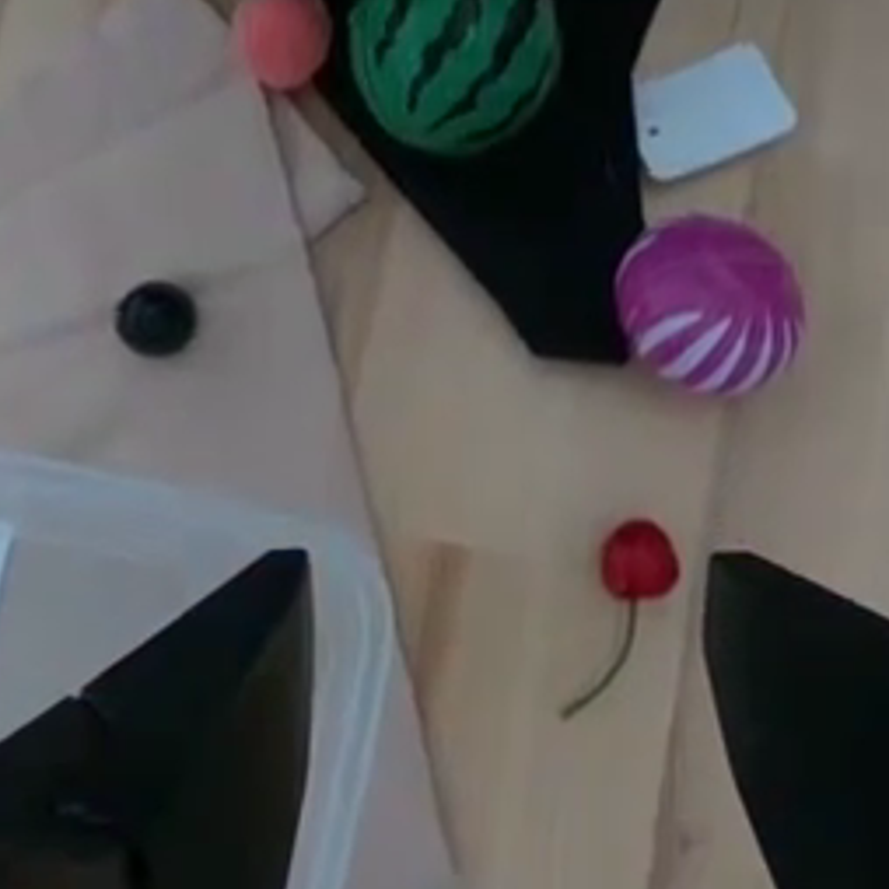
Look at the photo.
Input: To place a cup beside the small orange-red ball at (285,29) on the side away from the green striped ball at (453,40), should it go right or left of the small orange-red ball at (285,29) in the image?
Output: Left
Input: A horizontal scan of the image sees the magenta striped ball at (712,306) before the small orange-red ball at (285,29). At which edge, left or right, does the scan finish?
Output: Left
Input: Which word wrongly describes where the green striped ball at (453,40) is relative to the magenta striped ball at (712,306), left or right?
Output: Right
